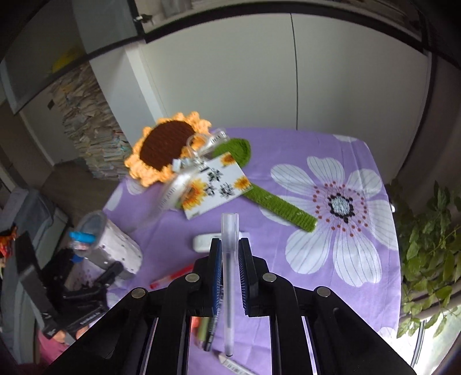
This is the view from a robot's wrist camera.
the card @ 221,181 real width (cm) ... 10
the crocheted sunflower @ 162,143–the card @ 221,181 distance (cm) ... 15
